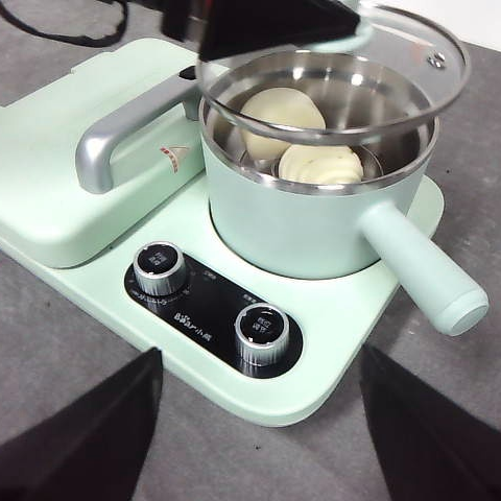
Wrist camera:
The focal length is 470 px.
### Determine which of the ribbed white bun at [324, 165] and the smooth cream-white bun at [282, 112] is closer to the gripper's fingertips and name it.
ribbed white bun

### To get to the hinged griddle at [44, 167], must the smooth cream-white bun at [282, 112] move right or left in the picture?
left

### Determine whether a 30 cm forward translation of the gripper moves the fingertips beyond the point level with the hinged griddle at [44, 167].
yes

